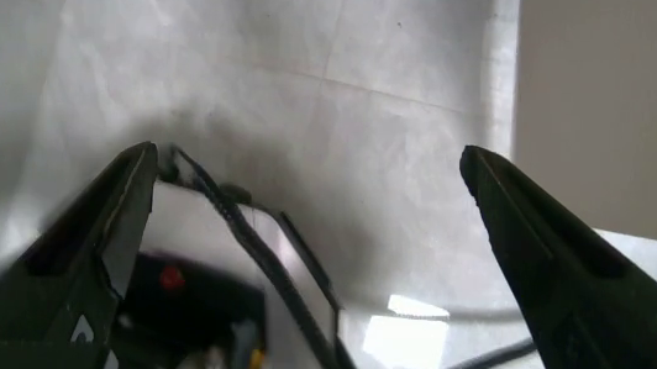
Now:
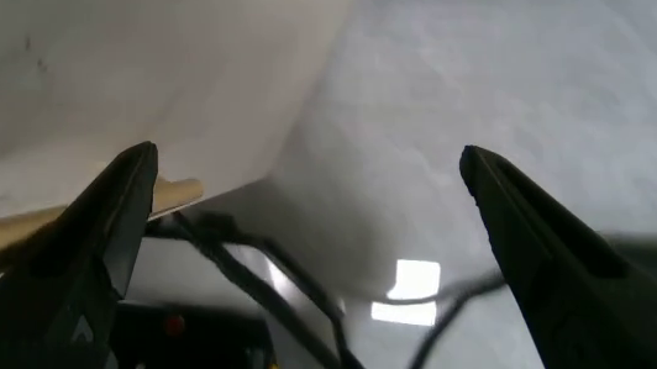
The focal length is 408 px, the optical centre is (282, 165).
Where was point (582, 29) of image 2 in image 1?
out of view
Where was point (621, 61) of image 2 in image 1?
out of view
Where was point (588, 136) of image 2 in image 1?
out of view
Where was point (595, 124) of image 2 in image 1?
out of view
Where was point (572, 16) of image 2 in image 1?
out of view
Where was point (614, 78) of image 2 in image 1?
out of view
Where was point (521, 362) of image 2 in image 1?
out of view
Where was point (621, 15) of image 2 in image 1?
out of view
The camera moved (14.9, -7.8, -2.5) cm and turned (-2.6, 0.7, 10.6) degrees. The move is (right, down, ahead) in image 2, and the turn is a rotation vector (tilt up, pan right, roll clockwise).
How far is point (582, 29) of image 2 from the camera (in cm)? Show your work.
Same point in image 1: out of view, so can't triangulate
Estimated depth ≈ 68.8 cm
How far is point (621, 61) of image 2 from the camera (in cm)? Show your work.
Same point in image 1: out of view, so can't triangulate
Estimated depth ≈ 68.1 cm
